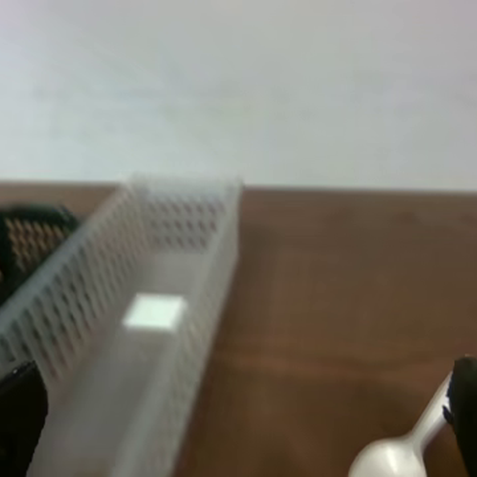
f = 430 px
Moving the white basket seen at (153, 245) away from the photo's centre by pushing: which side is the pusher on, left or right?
right
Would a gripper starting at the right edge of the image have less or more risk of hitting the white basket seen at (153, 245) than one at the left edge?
less
